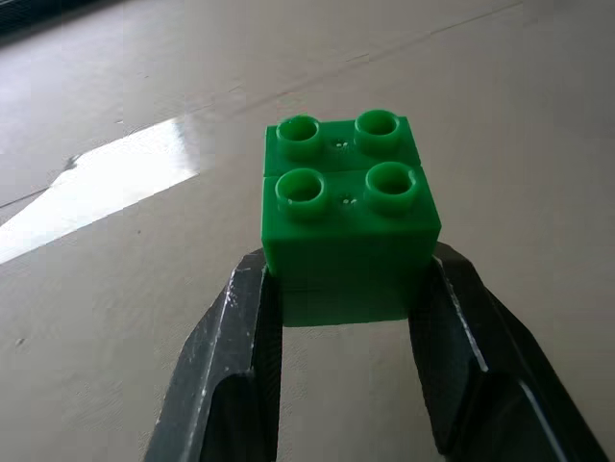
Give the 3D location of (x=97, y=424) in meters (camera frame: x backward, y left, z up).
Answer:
(-0.099, 0.055, -0.051)

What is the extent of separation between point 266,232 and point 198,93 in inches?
6.80

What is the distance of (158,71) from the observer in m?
0.242

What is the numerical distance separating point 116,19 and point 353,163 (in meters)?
0.338

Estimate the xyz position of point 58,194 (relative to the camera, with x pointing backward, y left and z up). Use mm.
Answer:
(-166, 110, 17)

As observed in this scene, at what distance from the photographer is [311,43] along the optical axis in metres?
0.246

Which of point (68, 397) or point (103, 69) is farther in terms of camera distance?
point (103, 69)

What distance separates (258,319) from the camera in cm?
6.5

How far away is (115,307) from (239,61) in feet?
0.581

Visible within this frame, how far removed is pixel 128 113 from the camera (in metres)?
0.208

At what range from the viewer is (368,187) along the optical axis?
7.0 cm

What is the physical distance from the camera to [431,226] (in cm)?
6.9

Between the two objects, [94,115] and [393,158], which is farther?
[94,115]

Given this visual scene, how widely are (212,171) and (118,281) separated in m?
0.060

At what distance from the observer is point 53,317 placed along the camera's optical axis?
0.410 feet

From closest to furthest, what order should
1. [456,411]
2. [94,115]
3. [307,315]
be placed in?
[456,411], [307,315], [94,115]

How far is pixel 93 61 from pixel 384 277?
0.283m

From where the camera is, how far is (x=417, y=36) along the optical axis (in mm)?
236

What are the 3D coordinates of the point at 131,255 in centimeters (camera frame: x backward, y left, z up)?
(-13.8, 6.4, -0.8)

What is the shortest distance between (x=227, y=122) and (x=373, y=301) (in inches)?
5.52

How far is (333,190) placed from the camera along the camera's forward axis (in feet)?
0.248

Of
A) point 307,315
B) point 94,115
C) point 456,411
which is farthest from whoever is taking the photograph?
point 94,115

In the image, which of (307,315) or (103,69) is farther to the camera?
(103,69)
